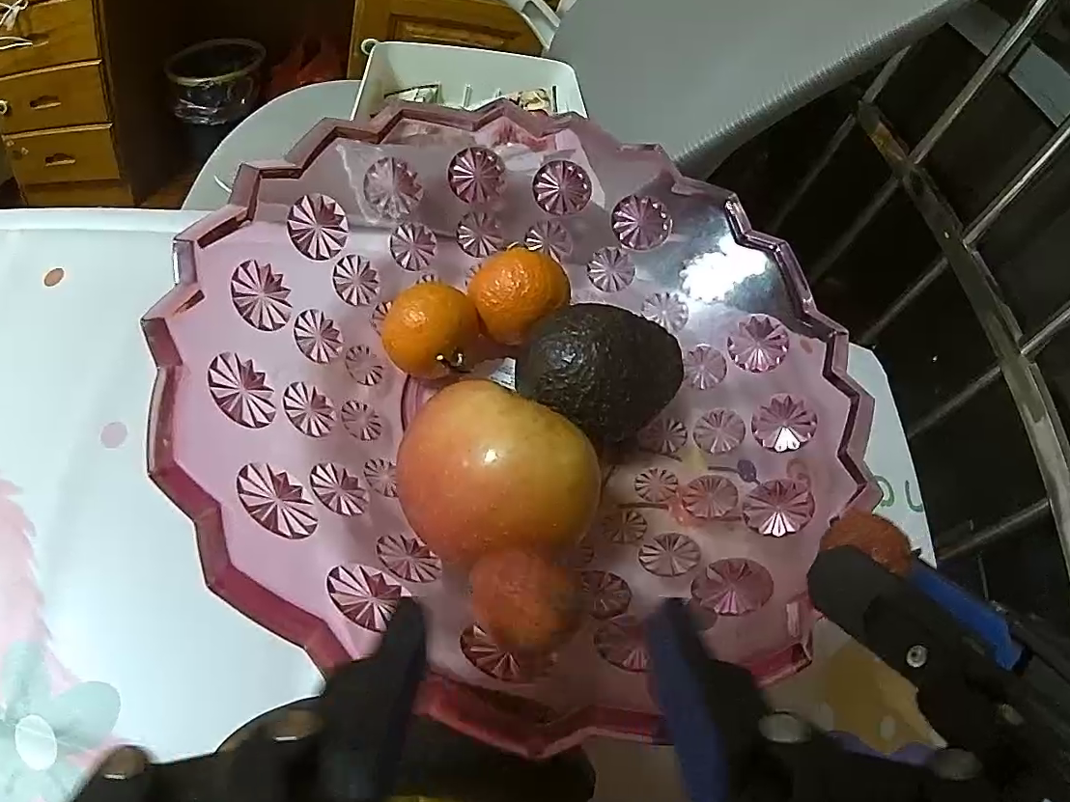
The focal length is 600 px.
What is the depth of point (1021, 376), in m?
0.34
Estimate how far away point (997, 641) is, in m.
0.12
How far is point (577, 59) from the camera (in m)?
0.58
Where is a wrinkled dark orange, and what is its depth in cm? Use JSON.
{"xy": [874, 539], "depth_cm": 14.0}
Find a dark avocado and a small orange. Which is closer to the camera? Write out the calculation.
Dark avocado: pixel (604, 371), depth: about 21.5 cm
Small orange: pixel (526, 597), depth: about 16.4 cm
Compare the depths: 16.4 < 21.5
Closer: small orange
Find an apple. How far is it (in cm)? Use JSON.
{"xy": [497, 467], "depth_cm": 17.0}
